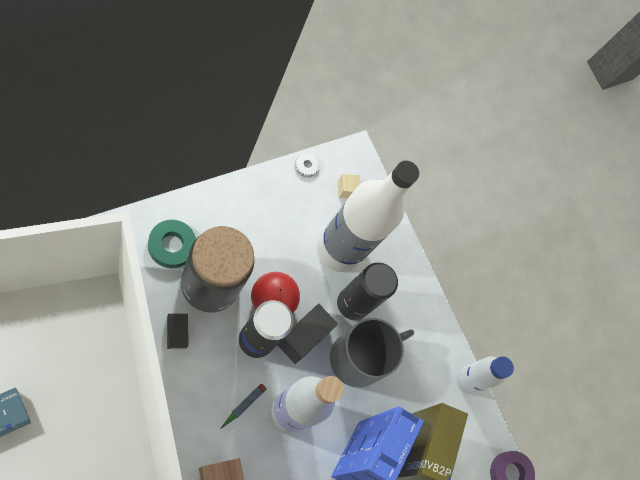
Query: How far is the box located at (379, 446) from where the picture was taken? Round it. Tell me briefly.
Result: 99 cm.
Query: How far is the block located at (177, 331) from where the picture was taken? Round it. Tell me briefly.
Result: 112 cm.
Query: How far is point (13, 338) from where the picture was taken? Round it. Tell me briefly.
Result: 108 cm.
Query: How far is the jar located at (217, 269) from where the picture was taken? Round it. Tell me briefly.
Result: 104 cm.
